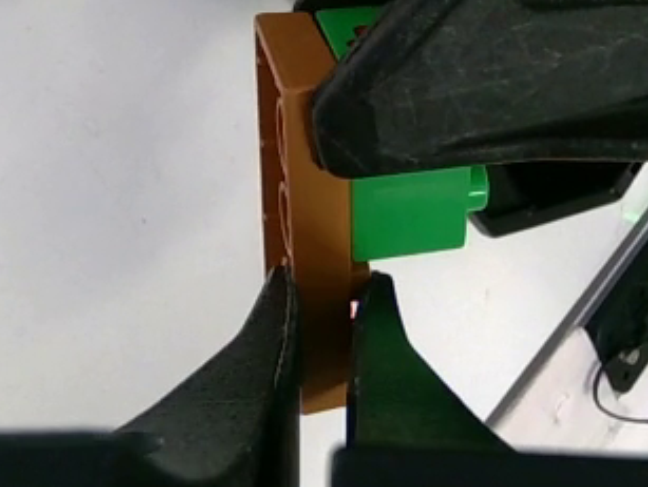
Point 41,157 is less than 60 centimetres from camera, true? Yes
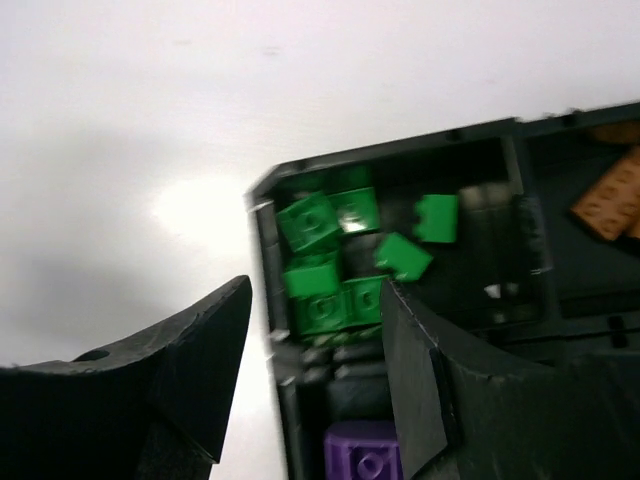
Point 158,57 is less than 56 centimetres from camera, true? Yes
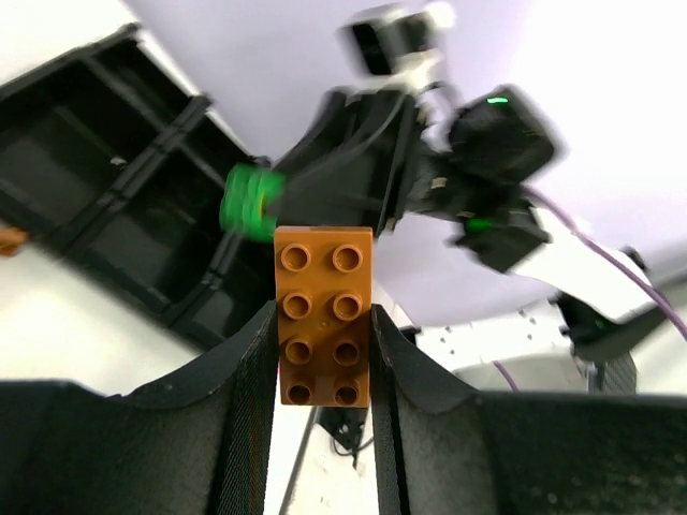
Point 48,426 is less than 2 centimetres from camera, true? No
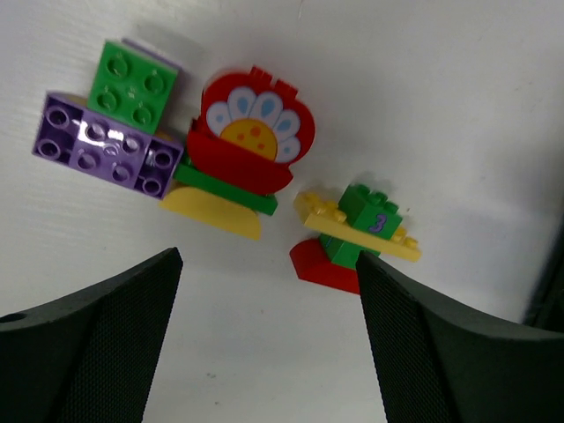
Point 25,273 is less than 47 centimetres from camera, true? Yes
